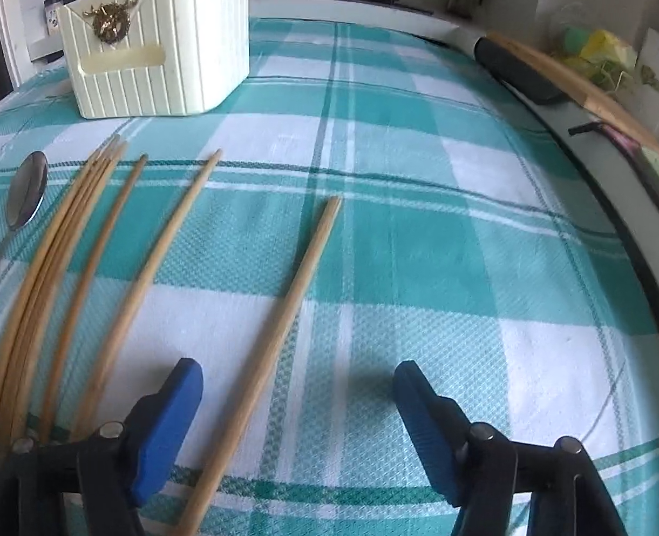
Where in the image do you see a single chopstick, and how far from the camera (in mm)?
[274,344], 125 mm

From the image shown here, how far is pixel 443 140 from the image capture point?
249 millimetres

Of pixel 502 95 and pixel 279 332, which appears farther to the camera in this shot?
pixel 502 95

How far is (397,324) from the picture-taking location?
0.14 m

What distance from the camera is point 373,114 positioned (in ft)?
0.86

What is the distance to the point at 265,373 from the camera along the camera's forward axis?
0.385 ft

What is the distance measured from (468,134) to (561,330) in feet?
0.64

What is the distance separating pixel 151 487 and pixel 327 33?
62.0cm

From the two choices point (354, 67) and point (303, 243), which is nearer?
point (303, 243)

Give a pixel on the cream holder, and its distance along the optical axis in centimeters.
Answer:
[158,58], 19.2 centimeters

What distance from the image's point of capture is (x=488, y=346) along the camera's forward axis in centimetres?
13.6

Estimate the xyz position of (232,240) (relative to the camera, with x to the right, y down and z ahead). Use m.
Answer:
(-0.047, -0.014, 0.157)

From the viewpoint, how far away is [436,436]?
0.07 m

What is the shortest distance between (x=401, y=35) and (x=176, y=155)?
21.75 inches

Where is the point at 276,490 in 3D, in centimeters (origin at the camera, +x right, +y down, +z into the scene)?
(-1.6, 7.4, 9.2)

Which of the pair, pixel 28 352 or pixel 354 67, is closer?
pixel 28 352

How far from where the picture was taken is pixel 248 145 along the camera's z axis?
212 mm

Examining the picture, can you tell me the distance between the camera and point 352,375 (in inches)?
4.81

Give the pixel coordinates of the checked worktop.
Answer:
(412,252)

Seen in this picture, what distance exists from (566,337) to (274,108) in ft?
0.87
